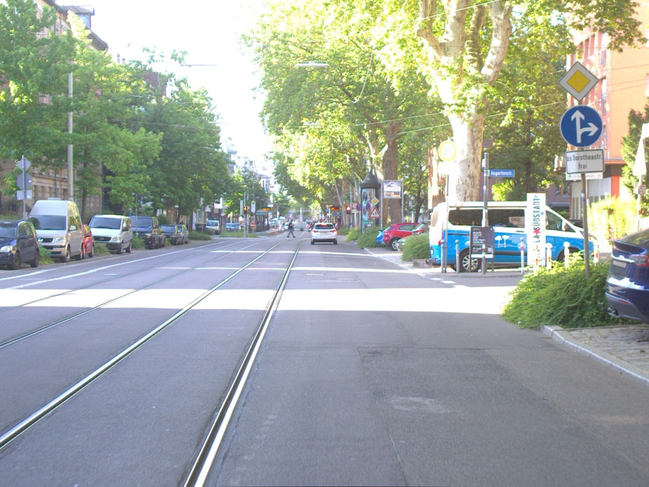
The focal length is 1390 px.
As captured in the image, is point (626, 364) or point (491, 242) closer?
point (626, 364)

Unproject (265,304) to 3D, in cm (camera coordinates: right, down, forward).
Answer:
(-106, 107, 2474)

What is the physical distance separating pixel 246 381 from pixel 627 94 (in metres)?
68.5

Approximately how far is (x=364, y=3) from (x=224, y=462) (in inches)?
1969

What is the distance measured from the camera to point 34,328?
1923 cm

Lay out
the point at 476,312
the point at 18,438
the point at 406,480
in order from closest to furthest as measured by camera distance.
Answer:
1. the point at 406,480
2. the point at 18,438
3. the point at 476,312

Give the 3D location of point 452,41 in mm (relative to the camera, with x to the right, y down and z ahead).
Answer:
(4816, -7568, 52314)

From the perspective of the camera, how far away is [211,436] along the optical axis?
10.0 m

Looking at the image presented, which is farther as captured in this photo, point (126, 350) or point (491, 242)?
point (491, 242)

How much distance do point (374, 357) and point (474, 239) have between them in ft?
81.5

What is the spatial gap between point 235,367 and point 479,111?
125 ft

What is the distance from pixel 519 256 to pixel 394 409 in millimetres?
29404

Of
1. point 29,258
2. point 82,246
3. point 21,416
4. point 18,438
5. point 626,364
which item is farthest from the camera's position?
point 82,246

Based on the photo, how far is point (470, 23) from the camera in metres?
51.9

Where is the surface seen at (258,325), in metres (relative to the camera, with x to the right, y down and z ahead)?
(-0.93, 1.16, 19.81)

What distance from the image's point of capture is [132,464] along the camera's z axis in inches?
345

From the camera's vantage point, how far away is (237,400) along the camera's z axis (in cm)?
1181

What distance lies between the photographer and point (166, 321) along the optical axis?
67.2ft

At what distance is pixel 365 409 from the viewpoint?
11.1m

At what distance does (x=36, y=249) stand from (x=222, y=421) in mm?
36235

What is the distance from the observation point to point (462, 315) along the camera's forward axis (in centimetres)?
2172

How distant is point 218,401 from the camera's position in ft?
38.4

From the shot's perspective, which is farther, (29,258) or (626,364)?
(29,258)
